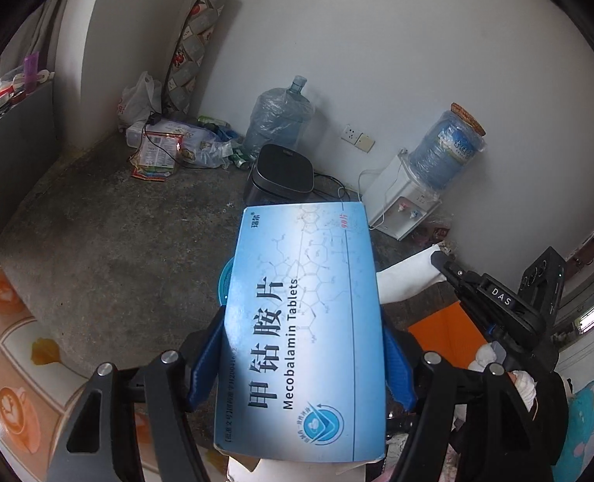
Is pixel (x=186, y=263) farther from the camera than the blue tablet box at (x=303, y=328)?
yes
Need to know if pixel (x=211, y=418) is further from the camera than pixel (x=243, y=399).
yes
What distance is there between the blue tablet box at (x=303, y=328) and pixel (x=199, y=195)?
~906 mm
